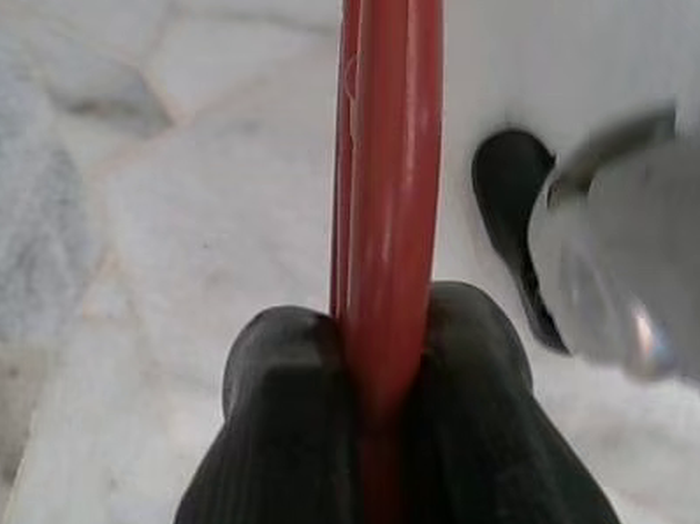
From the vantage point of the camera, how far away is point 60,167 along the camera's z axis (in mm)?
651

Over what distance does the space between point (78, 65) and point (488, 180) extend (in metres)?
0.378

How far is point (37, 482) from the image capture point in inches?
26.98

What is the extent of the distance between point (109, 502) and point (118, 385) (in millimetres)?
119

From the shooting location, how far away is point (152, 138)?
2.093 ft

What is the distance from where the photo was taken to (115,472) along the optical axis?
675 mm

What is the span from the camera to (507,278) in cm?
62.0

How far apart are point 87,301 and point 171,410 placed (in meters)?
0.130

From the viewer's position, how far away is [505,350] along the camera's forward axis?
7.6 cm

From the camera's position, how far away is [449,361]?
0.242ft

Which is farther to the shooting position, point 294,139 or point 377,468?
point 294,139

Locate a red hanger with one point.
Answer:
(393, 201)

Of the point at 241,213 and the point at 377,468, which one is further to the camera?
the point at 241,213

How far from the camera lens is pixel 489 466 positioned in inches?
2.45

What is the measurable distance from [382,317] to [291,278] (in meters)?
0.567

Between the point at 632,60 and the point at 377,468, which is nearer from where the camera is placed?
the point at 377,468

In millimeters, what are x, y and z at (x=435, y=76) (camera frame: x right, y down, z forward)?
(8, -18, 72)

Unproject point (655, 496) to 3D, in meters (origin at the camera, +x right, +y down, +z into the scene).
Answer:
(0.271, 0.209, 0.640)
